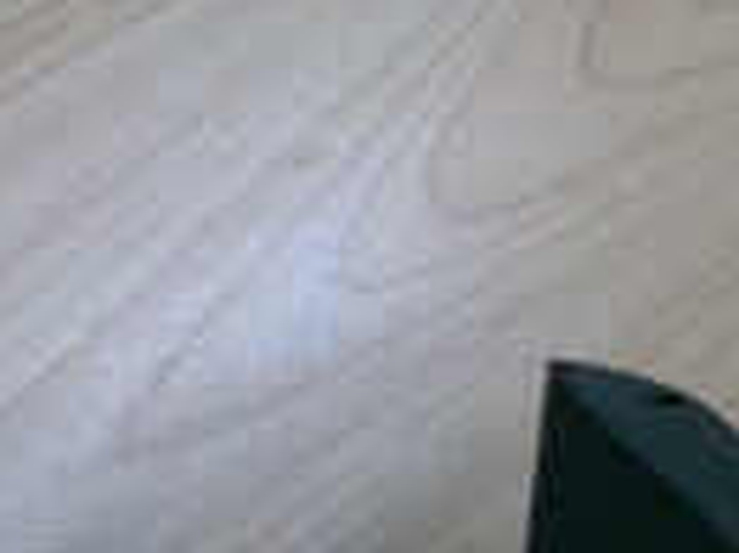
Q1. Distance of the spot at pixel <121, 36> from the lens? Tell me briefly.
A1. About 154 mm from the camera.

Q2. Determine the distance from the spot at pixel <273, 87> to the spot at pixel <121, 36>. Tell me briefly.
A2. 21 mm

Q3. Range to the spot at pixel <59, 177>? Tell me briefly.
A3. Its depth is about 139 mm.

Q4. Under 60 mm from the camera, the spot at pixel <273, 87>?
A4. Nope.

